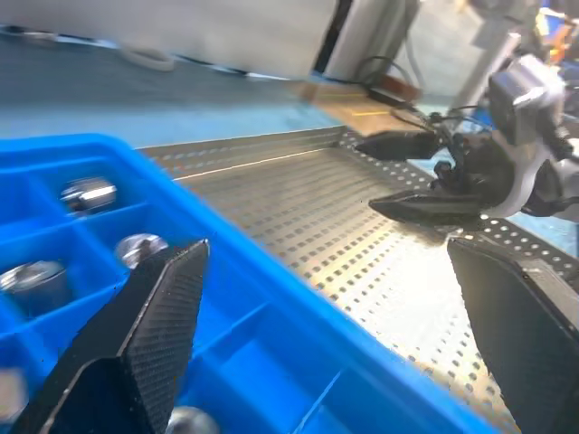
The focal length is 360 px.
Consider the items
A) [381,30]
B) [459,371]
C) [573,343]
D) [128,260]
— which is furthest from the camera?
[381,30]

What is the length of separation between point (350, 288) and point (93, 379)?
0.869 feet

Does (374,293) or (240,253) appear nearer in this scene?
(240,253)

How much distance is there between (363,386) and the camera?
7.02 inches

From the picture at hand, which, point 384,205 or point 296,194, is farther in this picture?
point 296,194

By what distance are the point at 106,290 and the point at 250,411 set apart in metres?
0.091

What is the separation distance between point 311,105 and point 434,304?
542 millimetres

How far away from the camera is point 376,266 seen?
34.5 centimetres

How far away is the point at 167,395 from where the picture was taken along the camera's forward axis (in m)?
0.074

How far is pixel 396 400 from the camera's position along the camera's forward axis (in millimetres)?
170

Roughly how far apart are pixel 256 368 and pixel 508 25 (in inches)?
41.19

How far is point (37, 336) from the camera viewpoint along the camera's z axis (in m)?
0.147

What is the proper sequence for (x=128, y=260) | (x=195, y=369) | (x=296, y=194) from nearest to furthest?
(x=195, y=369), (x=128, y=260), (x=296, y=194)

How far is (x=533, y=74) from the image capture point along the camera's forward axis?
0.201 meters

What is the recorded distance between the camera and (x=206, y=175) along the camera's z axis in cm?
37.4

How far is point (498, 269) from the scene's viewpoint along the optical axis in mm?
80

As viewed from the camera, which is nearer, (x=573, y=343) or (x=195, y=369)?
(x=573, y=343)

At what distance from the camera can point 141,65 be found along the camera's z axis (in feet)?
2.008

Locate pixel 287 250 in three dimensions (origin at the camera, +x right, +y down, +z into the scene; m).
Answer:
(-0.001, 0.028, 0.318)

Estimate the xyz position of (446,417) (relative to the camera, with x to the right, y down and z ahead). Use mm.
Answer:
(72, 91, 159)

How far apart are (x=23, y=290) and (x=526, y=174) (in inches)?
11.64

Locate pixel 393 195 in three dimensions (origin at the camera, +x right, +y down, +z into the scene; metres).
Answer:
(0.082, -0.017, 0.274)

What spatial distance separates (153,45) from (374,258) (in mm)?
580
